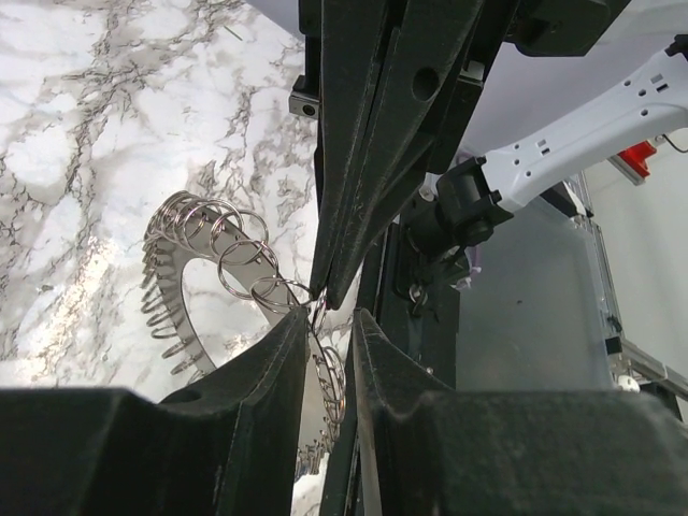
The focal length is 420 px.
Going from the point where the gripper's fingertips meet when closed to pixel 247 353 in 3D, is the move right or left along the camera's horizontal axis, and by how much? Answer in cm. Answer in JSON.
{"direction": "left", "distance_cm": 1.7}

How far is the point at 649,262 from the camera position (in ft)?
4.856

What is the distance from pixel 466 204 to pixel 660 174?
1533 mm

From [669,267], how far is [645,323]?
8.16 inches

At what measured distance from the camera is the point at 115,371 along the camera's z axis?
1.071 feet

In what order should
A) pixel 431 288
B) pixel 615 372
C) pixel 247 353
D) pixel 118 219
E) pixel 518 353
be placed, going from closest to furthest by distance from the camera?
pixel 247 353 < pixel 118 219 < pixel 431 288 < pixel 518 353 < pixel 615 372

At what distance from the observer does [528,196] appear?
457 mm

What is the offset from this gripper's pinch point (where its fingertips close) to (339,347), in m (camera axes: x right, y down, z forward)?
(-0.002, 0.072, 0.305)

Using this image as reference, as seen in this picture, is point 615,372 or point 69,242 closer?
point 69,242

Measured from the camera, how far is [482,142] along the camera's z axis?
0.794 metres

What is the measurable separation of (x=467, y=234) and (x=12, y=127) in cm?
45.8

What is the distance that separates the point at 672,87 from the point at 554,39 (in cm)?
22.7

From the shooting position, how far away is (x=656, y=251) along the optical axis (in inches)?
58.16

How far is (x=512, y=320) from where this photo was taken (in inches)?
25.49

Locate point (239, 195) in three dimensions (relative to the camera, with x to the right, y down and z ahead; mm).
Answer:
(-118, -74, 460)

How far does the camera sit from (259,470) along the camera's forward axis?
0.240 feet

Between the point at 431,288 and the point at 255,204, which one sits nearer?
the point at 255,204

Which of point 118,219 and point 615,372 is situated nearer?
point 118,219

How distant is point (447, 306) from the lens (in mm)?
575

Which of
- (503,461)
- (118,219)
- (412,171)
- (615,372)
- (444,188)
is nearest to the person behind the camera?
(503,461)

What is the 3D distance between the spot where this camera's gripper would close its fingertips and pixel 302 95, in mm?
102

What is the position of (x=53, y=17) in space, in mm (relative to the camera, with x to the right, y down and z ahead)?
(-296, -247, 420)

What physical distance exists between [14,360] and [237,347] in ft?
0.539

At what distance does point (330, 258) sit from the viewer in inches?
5.72

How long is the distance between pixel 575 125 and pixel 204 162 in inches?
15.10

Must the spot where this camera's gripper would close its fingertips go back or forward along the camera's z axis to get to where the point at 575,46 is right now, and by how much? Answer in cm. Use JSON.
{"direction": "forward", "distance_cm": 7.6}

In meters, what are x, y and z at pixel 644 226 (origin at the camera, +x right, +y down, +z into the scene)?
(1.104, -0.137, 1.545)
